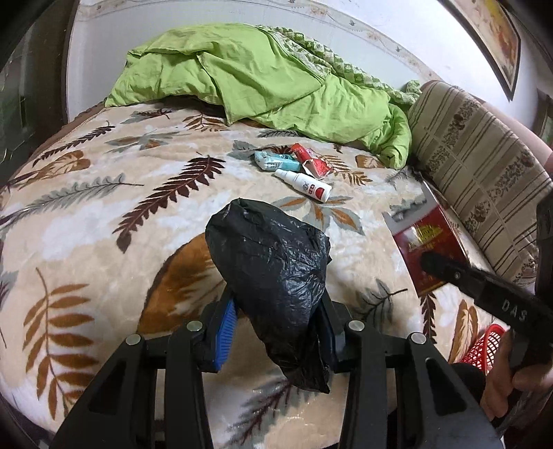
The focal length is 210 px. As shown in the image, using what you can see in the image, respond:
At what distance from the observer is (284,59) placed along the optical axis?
505 mm

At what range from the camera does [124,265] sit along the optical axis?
0.16 meters

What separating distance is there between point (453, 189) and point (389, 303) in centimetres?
60.8

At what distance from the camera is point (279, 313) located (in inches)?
3.41

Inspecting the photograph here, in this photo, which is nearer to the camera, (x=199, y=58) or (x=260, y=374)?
(x=260, y=374)

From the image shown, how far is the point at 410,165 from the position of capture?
0.72 meters

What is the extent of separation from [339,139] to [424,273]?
0.59 meters

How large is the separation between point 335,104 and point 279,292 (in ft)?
2.28

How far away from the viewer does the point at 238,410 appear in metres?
0.11

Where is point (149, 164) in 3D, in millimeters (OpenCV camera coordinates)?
(-202, -105, 286)

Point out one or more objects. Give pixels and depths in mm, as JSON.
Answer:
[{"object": "crumpled black plastic bag", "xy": [272, 262], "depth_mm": 90}]

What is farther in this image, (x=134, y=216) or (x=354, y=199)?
(x=354, y=199)

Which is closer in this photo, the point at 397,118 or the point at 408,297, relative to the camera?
the point at 408,297

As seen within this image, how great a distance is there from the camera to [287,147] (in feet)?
1.50

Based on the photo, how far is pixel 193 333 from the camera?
7.1 centimetres

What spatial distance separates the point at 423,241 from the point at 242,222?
147 millimetres

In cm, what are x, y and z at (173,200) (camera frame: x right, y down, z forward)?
(-13.0, -3.8, 24.6)

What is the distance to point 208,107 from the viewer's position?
52.1 cm
